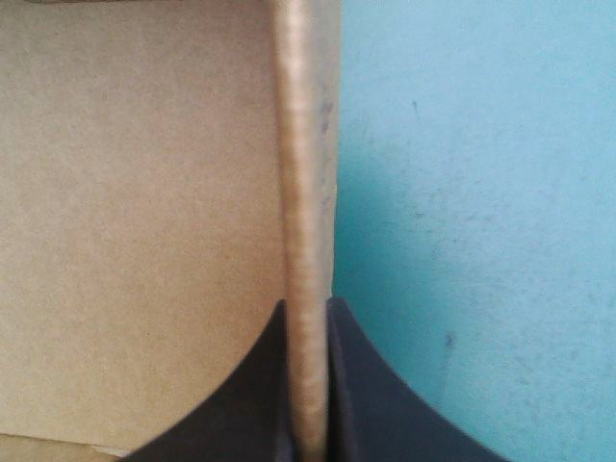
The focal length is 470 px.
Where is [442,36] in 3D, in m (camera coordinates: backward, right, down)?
(-0.298, 0.084, -0.108)

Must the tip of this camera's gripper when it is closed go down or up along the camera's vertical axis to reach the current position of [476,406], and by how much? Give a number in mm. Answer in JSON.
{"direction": "down", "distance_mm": 84}

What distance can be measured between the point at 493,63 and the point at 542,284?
13.5cm

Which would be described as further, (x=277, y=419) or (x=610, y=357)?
(x=610, y=357)

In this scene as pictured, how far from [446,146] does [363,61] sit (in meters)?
0.077

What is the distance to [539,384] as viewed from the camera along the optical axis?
0.275 m

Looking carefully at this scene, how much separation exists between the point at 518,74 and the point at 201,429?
0.936 feet

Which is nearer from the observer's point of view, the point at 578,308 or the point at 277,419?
the point at 277,419

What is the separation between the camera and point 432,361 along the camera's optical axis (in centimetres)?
28.9

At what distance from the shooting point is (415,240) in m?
0.295

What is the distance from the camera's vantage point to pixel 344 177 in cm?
30.6

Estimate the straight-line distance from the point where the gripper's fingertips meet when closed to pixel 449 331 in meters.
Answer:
0.191

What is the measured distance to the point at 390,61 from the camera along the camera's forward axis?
0.998ft

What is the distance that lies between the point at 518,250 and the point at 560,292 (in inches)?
1.27

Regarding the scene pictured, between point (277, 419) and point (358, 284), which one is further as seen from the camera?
point (358, 284)

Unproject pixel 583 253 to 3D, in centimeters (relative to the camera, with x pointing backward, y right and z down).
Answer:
(-27.5, 15.9, 2.6)

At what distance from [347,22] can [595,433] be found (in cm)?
28.5

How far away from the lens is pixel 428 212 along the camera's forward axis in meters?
0.295

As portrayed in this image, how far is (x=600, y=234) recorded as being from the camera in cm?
27.4

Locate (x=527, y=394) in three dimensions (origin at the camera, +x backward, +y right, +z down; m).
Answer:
(-0.276, 0.127, 0.107)

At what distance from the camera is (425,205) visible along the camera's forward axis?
0.968 ft

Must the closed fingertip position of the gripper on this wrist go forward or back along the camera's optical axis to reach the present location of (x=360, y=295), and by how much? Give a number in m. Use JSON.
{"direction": "forward", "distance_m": 0.178}

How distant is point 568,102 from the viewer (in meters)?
0.281

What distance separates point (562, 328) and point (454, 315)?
0.193 feet

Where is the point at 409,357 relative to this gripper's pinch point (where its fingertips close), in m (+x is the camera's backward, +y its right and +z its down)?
(-0.169, 0.061, 0.059)
